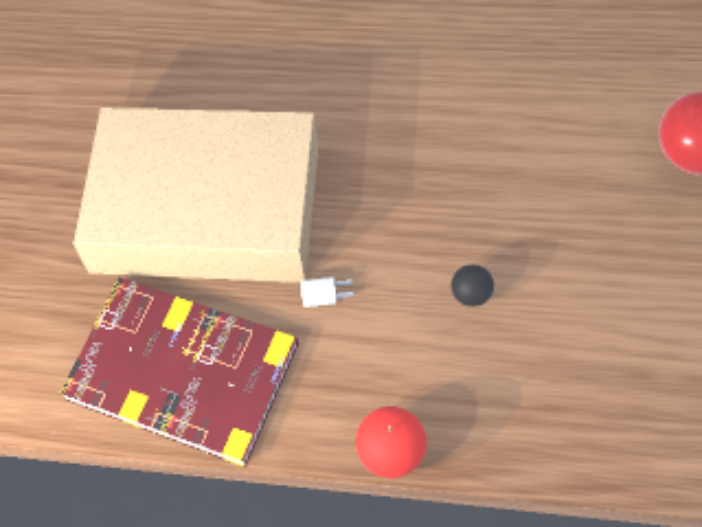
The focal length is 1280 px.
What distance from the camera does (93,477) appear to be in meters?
2.144

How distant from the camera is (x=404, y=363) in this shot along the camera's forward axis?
1.187 metres

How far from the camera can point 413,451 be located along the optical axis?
1.098 metres

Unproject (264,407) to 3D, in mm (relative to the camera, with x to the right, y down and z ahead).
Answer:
(-79, 130, 1156)

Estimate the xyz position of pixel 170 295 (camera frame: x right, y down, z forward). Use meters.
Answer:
(-0.173, 0.031, 1.213)

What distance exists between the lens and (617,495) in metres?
1.121

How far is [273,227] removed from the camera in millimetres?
1187

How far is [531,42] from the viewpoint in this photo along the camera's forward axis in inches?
52.95

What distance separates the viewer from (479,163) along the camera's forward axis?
1281 millimetres

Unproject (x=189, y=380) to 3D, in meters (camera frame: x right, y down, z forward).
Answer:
(-0.149, 0.108, 1.172)

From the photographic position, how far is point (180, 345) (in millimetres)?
1188

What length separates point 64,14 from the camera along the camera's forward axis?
4.592 feet
